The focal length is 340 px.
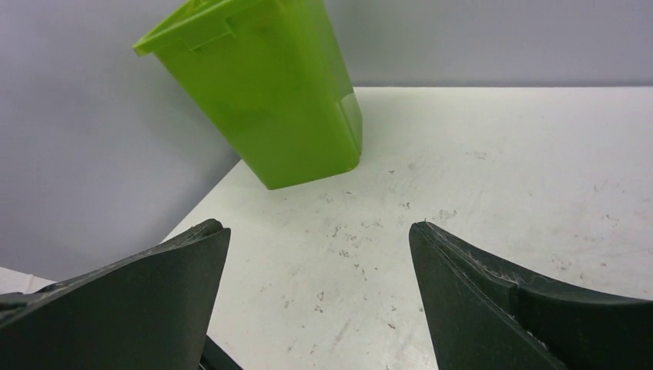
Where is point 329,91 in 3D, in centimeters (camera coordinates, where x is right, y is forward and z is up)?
(0.9, 59.1, 16.4)

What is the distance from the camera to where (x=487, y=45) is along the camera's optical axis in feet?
2.153

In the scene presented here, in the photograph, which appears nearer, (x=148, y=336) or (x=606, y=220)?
(x=148, y=336)

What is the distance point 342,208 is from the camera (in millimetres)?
632

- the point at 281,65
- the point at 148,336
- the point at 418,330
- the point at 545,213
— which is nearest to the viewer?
the point at 148,336

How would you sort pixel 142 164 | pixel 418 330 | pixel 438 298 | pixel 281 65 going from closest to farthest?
pixel 438 298, pixel 418 330, pixel 281 65, pixel 142 164

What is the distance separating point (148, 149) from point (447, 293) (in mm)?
813

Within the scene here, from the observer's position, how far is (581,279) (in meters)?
0.390

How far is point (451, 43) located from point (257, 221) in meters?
0.553

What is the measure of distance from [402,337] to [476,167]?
31.3cm

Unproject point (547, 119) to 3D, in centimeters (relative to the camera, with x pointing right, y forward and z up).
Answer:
(39.3, 58.2, 11.5)

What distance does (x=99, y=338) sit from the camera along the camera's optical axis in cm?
6.5

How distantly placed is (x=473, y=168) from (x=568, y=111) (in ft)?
0.645

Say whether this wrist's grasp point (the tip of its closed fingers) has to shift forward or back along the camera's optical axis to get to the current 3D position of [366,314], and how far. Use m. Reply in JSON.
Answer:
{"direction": "forward", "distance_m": 0.318}

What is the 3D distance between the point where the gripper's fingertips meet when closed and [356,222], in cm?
45.2

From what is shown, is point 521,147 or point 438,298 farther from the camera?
point 521,147

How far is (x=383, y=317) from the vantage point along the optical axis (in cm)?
45.5

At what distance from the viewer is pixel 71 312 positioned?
0.189 ft

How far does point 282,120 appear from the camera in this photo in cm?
61.5

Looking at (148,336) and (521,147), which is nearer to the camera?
(148,336)

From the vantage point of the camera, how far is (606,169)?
47.3 centimetres

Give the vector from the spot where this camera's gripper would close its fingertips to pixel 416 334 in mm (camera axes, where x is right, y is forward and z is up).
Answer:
(120, 273, -172)

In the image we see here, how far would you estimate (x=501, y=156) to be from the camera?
567 millimetres

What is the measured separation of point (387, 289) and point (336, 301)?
7.9cm

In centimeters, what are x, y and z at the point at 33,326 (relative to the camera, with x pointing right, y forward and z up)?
(-4.4, 5.1, -2.2)

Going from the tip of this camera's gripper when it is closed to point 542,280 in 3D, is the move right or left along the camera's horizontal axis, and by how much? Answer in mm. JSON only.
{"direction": "right", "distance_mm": 56}

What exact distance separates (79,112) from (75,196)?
17.1 centimetres
